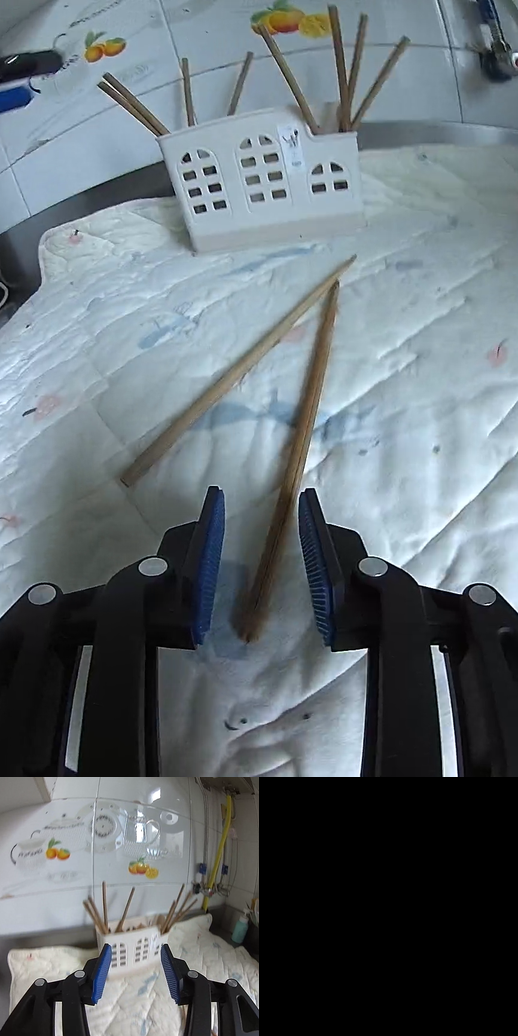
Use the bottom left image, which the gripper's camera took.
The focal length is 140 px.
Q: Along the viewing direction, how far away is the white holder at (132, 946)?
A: 31 cm
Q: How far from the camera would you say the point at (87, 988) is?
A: 7 cm
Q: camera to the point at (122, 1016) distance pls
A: 22 cm
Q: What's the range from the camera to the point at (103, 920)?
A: 40 cm
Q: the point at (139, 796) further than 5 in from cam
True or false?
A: true
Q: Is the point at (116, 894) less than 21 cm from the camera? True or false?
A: false
